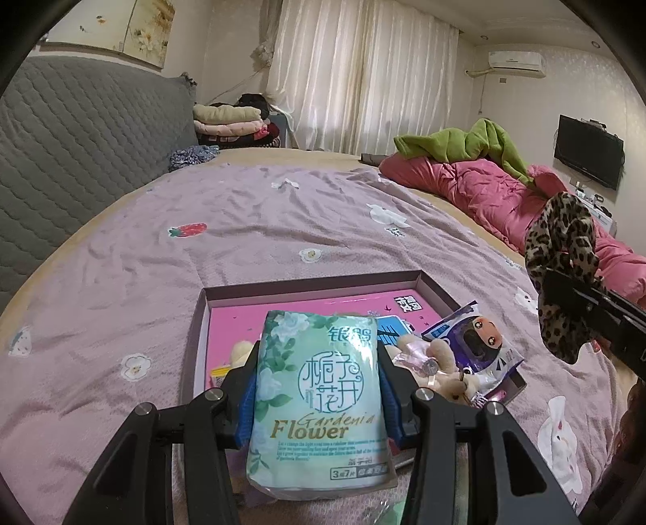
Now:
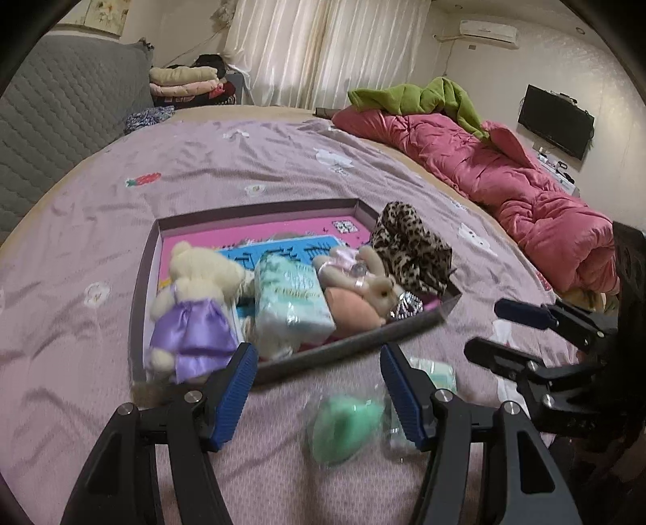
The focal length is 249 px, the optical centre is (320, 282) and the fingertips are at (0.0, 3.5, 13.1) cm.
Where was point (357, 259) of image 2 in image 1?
[428, 355]
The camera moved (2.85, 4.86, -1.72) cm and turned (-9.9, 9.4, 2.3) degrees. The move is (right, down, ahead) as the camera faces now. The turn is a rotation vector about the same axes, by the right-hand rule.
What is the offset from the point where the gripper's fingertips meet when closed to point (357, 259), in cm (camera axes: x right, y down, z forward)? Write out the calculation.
Same point in image 1: (428, 355)
Lens distortion: too large to triangulate
Depth by eye ≈ 24.8 cm
Right of the camera = (x - centre x) · depth / focal length = (357 - 320) · 24.8 / 249 = 3.7 cm
Down from the camera = (y - centre y) · depth / focal length = (259 - 282) · 24.8 / 249 = -2.3 cm
From the fingertips = (right, down, depth) - fingertips = (3.7, -2.3, 24.8) - (0.0, 3.5, 13.1) = (3.7, -5.8, 11.7) cm
Would closing now pinch that exact spot? no
